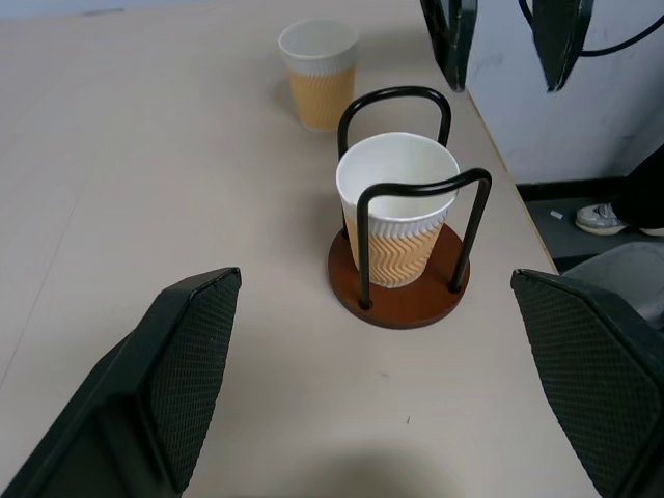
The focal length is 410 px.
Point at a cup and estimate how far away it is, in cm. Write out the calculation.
Location: (330, 80)
Opposite edges: (289, 72), (354, 77)
Size in pixels = sqrt((354 - 289)**2 + (77 - 72)**2) = 65 px
Actual size ~ 6.1 cm
Distance from the camera = focal length * actual size / size in pixels = 410 * 6.1 / 65 = 38.5 cm
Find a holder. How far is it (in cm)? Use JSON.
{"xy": [416, 305], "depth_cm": 28.0}
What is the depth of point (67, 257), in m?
0.34
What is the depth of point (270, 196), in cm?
36.1
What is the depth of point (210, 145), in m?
0.41
